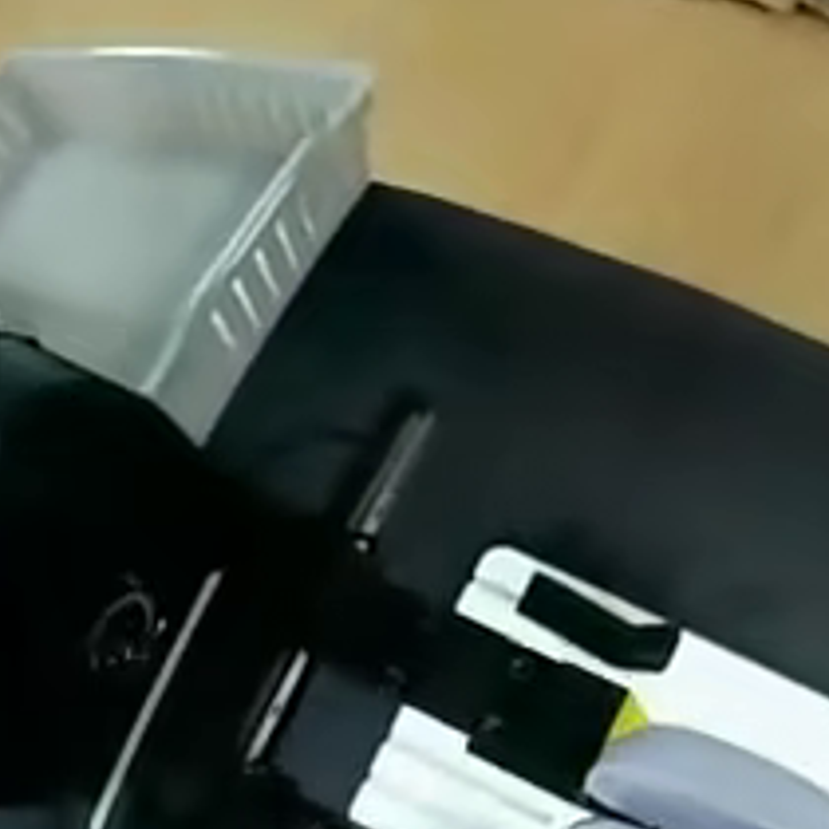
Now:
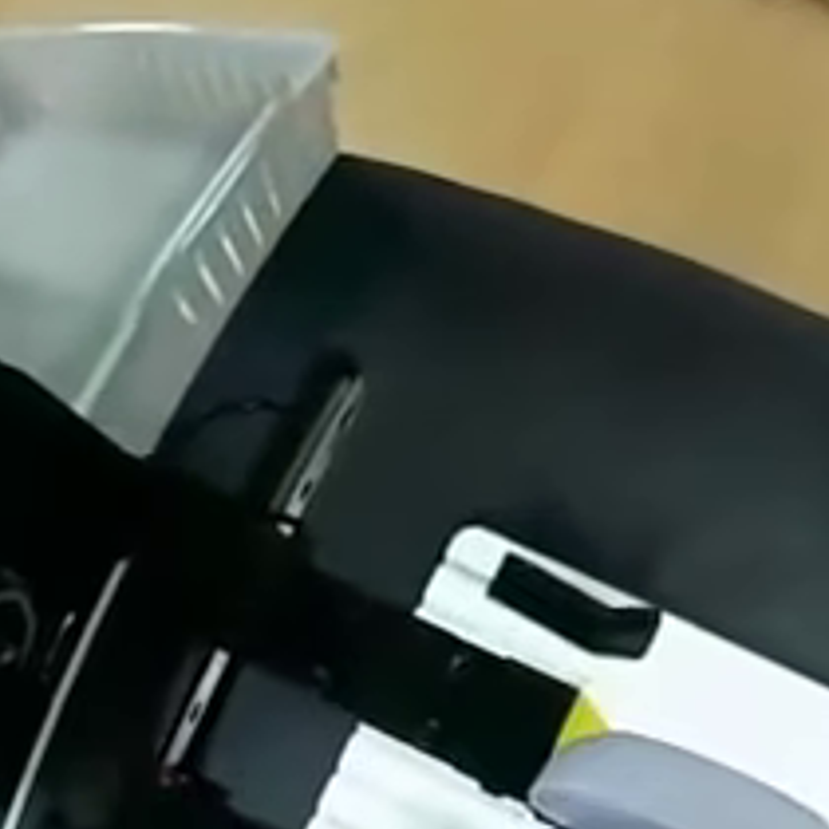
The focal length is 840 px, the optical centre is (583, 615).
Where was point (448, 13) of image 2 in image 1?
[465, 38]
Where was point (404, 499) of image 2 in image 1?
[442, 520]
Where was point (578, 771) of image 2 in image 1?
[631, 759]
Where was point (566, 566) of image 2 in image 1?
[591, 585]
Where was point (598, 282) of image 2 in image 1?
[621, 313]
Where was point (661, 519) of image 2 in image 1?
[682, 539]
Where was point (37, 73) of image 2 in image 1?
[72, 93]
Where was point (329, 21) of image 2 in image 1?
[359, 50]
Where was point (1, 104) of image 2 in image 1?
[35, 122]
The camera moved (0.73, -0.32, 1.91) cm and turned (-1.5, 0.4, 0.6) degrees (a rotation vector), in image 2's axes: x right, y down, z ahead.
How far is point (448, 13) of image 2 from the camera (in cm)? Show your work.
Same point in image 1: (465, 38)
Lens distortion: too large to triangulate
Depth by eye ~ 141.3 cm
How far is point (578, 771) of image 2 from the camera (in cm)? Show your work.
Same point in image 1: (631, 759)
Lens distortion: small
With the camera's turn undone = (631, 759) rotated by (1.5, -0.4, -0.6) degrees = (626, 736)
Parallax in x = 626 - 578 = 48 px
Pixels from centre = 626 - 583 = 43 px
Depth = (focal length * move right - pixels from centre * move ahead) / parallax = (840 * 0.73 - 43 * 1.91) / 48 = (613.2 - 82.13) / 48 = 531.07 / 48 = 11.1 cm
